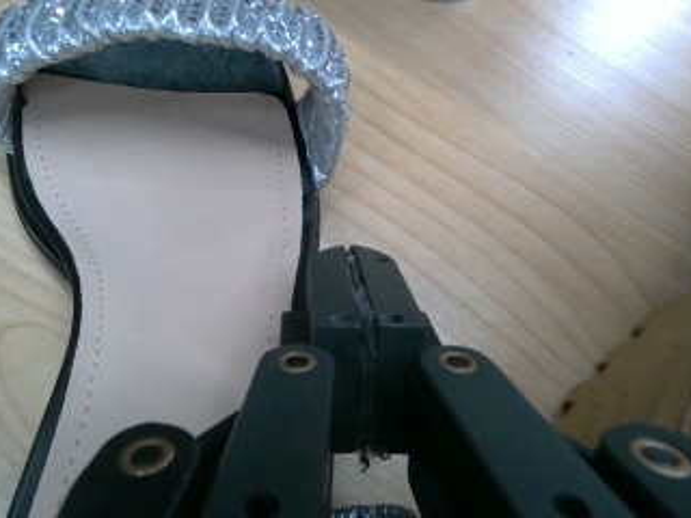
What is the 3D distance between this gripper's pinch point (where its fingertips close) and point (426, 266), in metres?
0.042

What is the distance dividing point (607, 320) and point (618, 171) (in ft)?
0.191

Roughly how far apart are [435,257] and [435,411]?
0.085m

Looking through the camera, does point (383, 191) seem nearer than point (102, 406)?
No

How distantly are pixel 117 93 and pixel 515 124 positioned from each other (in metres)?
0.134

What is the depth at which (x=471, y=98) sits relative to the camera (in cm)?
17.6

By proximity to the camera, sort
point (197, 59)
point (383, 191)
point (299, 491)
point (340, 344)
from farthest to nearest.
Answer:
point (383, 191)
point (197, 59)
point (340, 344)
point (299, 491)

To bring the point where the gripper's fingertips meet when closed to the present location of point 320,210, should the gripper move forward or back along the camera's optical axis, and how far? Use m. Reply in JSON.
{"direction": "forward", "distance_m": 0.034}

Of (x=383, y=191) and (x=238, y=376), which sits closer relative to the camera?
(x=238, y=376)

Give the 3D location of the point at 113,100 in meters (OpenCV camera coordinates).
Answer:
(-0.066, -0.045, 0.127)

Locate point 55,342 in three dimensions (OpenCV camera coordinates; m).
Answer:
(-0.077, 0.022, 0.118)

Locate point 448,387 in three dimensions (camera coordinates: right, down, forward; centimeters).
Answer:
(1.4, 1.8, 6.8)

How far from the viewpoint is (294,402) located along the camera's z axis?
0.207 ft

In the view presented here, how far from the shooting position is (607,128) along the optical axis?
0.597 feet

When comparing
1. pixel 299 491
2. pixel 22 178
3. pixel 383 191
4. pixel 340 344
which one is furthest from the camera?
pixel 383 191

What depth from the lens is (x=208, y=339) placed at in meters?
0.099

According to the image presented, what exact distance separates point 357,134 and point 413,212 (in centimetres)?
3.4

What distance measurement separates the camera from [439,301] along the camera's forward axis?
0.143 m

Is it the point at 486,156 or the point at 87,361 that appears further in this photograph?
the point at 486,156

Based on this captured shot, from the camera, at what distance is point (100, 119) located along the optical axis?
0.400 feet

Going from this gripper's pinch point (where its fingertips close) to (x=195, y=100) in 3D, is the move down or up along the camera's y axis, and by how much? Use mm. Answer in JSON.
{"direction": "up", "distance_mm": 55}

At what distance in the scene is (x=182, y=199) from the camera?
0.116 m

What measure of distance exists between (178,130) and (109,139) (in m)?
0.018

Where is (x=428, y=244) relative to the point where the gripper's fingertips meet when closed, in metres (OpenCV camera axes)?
(0.026, -0.013, 0.037)

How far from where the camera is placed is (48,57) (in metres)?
0.090

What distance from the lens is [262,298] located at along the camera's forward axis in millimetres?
108
